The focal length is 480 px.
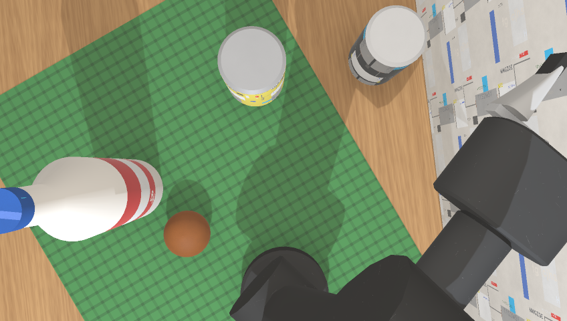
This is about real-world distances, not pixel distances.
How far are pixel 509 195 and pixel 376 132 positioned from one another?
1.100 ft

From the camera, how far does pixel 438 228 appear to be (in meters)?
0.622

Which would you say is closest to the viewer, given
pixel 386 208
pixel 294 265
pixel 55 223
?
pixel 55 223

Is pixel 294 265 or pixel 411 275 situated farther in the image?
pixel 294 265

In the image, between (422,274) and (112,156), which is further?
(112,156)

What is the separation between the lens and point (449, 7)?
118.9cm

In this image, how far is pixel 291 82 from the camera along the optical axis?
2.029ft

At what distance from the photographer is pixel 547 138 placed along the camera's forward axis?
0.837 meters

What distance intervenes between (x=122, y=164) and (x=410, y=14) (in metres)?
0.342

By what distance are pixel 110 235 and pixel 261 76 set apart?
0.954 feet

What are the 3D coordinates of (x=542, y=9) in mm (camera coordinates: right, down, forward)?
(440, -257, 807)

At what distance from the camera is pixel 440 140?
1.363m

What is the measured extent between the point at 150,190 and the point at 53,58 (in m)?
0.229

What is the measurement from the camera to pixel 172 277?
2.008 ft

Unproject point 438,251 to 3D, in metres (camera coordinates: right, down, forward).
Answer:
(0.103, 0.060, 0.314)

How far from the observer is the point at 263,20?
0.618 meters

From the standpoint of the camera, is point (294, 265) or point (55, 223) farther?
point (294, 265)

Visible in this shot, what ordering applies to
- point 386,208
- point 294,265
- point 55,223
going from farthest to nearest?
1. point 386,208
2. point 294,265
3. point 55,223

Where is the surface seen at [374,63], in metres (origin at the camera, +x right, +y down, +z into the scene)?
(0.099, -0.105, 0.518)

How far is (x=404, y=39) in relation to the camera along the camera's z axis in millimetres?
500

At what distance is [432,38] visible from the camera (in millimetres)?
1327

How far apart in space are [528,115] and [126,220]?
0.384 metres

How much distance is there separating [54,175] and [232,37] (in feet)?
0.749
